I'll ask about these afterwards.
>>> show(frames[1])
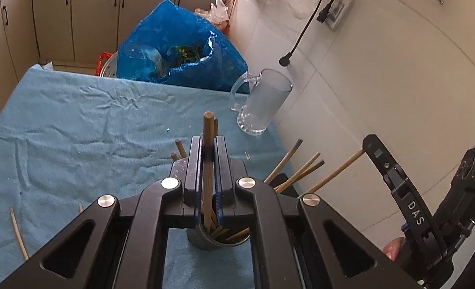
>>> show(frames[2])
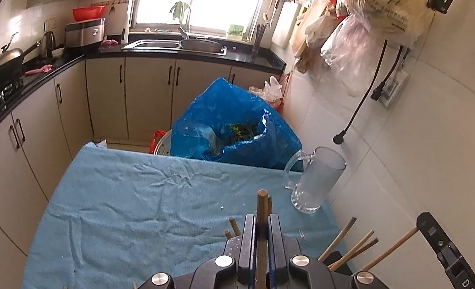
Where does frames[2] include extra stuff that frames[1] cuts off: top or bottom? top
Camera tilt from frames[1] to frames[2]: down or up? up
